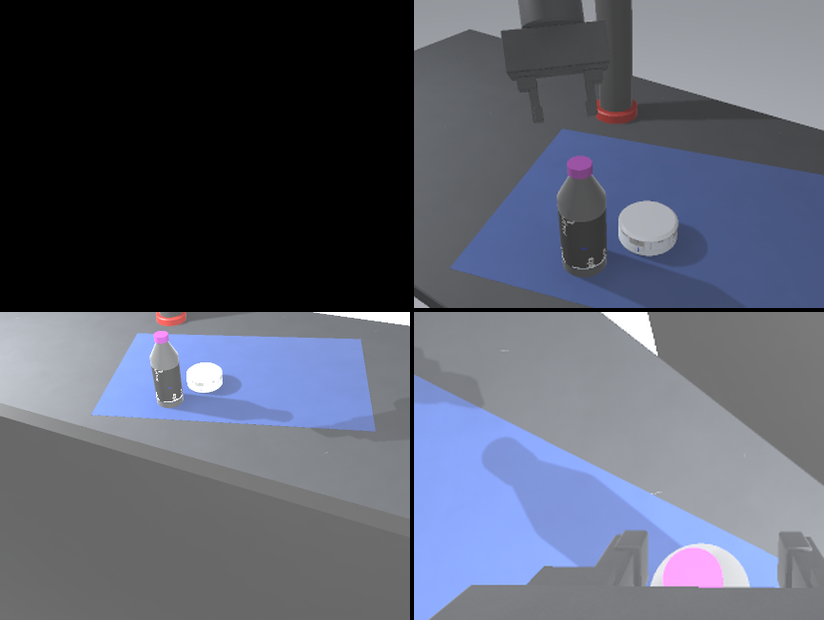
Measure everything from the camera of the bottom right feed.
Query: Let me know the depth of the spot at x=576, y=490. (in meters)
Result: 0.440m.
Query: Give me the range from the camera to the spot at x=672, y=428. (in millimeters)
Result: 444mm.
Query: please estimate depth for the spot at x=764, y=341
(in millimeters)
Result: 748mm.
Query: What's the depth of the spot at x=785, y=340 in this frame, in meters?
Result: 0.696m.
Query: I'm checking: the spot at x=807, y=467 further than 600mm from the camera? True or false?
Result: True.
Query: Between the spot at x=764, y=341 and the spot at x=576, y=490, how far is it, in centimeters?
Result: 50.1cm.
